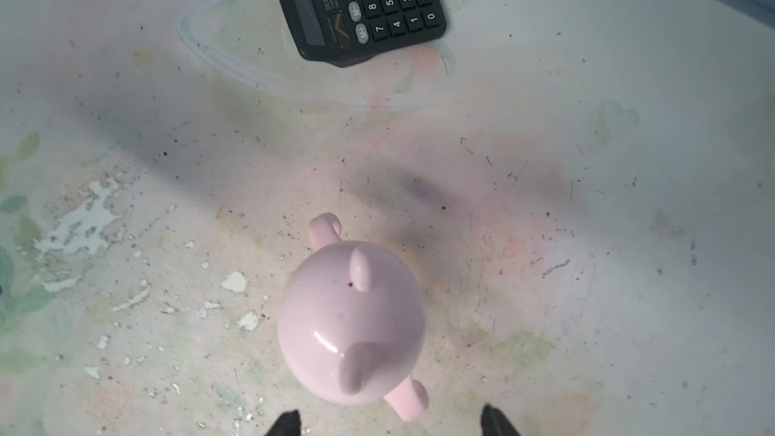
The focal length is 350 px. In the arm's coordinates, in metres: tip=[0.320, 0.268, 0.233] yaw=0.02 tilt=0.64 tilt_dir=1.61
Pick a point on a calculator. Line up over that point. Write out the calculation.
Calculator: pixel (361, 2)
Spot straight below the gripper: (386, 371)
Gap right in the image ≈ -0.025 m
Gap up in the image ≈ 0.283 m
Image right, in the arm's axes = (cos(yaw), sin(yaw)) = (cos(0.02), sin(0.02)) = (1.000, 0.020)
Image up, in the arm's axes = (-sin(yaw), cos(yaw)) = (-0.020, 1.000)
Move = gap right · image right + gap up · image up = -0.025 · (1.000, 0.020) + 0.283 · (-0.020, 1.000) = (-0.031, 0.282) m
New position = tip + move = (0.320, 0.268) + (-0.031, 0.282) = (0.289, 0.550) m
Length of the move = √((-0.031)² + 0.282²) = 0.284 m
Lined up already (within 0.02 m)? 0.284 ≥ 0.02, so no
